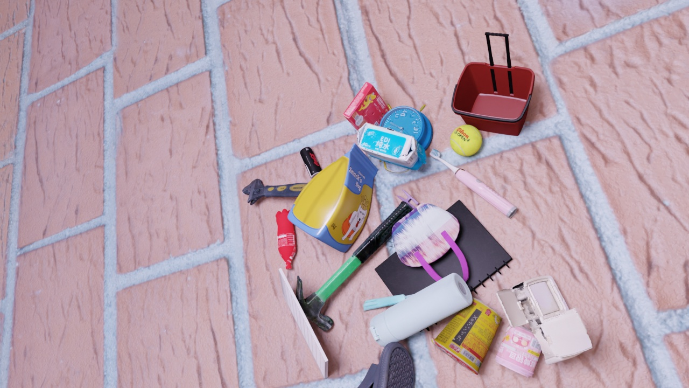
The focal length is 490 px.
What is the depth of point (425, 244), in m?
0.948
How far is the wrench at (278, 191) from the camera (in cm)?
115.9
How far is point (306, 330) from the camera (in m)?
1.018
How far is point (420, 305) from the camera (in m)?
0.906
